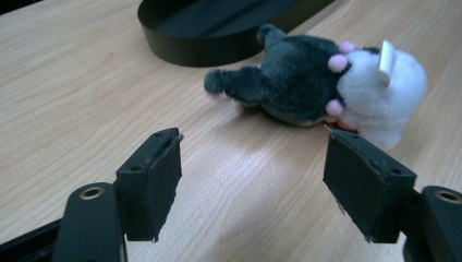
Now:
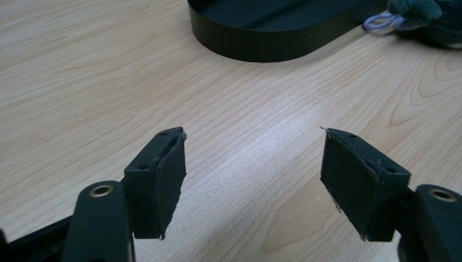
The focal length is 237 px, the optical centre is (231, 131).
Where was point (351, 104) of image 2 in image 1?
hidden
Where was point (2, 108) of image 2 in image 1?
out of view
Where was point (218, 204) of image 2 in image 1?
[176, 204]
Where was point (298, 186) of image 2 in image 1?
[251, 176]
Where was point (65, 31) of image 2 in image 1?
[24, 61]
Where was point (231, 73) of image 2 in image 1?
[187, 80]
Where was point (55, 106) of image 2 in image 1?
[14, 134]
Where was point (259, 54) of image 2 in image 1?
[211, 58]
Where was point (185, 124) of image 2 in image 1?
[144, 134]
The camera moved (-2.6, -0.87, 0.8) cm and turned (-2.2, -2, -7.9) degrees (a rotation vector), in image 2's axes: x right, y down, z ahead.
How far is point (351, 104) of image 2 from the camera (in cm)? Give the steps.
Match in image 1: hidden, so can't triangulate
Depth ≈ 18.3 cm
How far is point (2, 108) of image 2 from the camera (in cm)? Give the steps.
Match in image 1: out of view, so can't triangulate
Depth ≈ 18.8 cm
